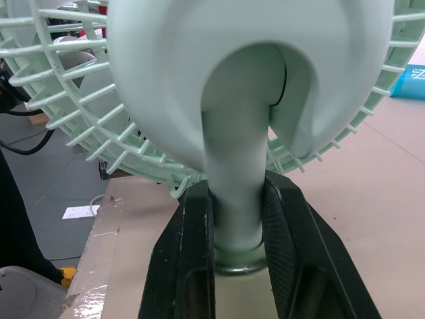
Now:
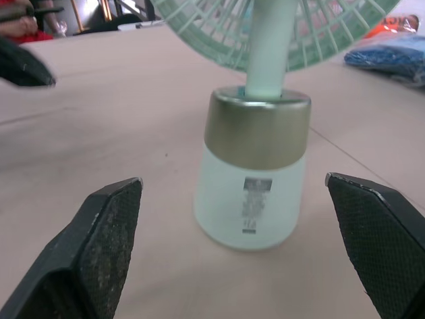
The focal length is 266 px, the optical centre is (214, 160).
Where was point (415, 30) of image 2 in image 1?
out of view
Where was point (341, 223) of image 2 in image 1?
on the gripper
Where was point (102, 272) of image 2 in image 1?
on the gripper
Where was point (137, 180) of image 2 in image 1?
on the gripper
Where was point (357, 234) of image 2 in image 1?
on the gripper
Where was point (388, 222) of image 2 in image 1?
on the gripper
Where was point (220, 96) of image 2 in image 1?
moved
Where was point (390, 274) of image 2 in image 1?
on the gripper
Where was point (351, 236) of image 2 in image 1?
on the gripper
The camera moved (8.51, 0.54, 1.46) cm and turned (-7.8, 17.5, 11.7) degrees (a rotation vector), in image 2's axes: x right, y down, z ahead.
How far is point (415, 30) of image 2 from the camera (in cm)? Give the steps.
Match in image 1: out of view, so can't triangulate
Estimated depth ≈ 50.1 cm
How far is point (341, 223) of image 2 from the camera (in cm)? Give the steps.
Match in image 1: it moves with the camera, so can't triangulate
Estimated depth ≈ 9.1 cm
